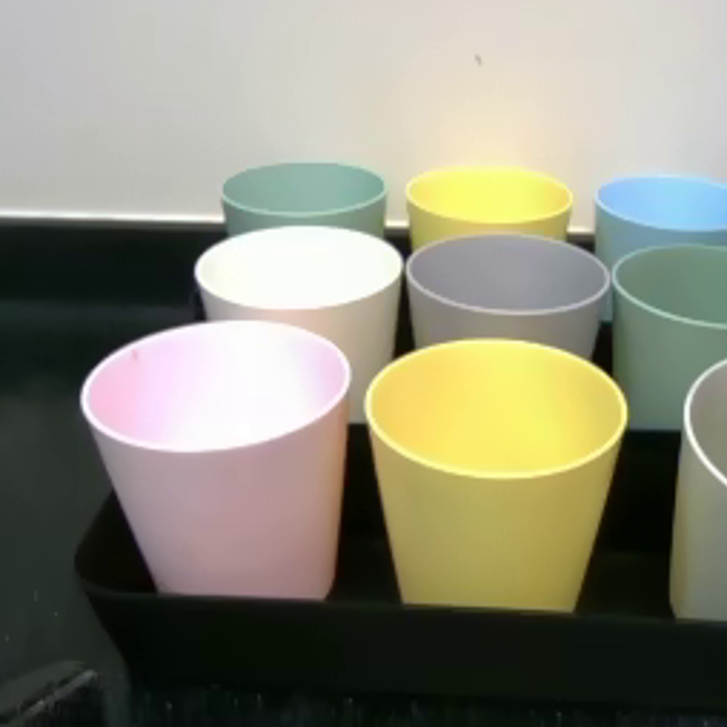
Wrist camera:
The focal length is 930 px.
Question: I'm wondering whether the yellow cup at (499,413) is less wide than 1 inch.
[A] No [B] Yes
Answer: [A]

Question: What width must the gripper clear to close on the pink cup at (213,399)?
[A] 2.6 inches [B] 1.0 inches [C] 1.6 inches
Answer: [A]

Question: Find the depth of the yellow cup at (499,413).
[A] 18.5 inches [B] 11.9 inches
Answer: [B]

